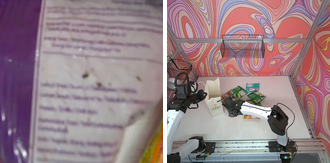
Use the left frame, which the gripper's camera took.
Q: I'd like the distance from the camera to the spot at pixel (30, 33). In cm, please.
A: 5cm
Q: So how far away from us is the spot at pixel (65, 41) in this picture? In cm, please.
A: 6cm
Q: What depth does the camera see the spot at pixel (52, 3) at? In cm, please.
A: 6cm
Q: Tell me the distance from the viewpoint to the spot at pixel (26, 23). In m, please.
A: 0.06m
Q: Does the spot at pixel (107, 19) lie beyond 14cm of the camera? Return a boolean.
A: False
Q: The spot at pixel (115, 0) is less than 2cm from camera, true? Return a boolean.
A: False
